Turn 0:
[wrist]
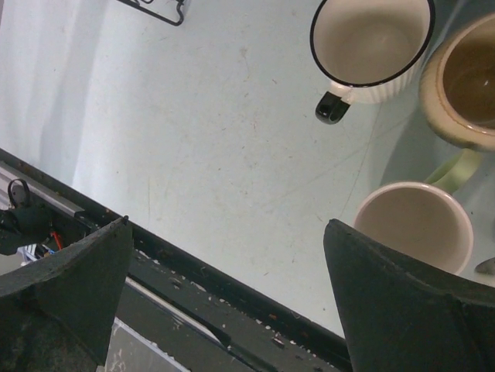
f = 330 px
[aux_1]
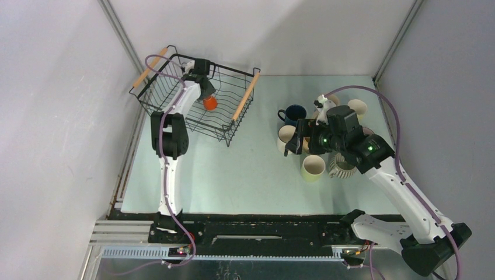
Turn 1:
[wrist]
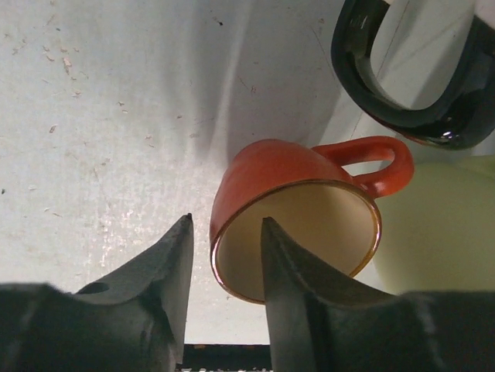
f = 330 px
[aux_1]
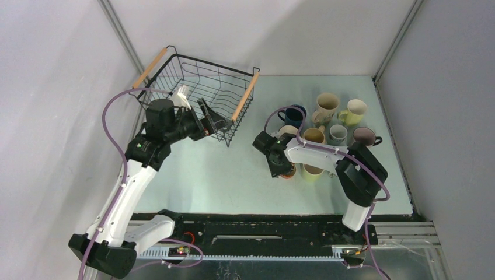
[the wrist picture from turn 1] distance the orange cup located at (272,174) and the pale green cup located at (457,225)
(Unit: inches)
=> About 3.4 inches.
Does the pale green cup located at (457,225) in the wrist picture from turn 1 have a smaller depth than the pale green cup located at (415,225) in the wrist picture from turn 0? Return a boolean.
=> True
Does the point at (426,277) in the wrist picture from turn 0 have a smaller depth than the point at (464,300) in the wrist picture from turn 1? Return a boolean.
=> False
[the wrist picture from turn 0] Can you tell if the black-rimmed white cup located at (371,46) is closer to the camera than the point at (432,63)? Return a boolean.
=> False
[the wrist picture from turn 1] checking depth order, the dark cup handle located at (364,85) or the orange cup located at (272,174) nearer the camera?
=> The dark cup handle.
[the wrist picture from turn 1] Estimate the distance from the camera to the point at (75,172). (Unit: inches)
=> About 5.9 inches.
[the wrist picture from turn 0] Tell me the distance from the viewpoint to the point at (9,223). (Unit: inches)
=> About 18.3 inches.
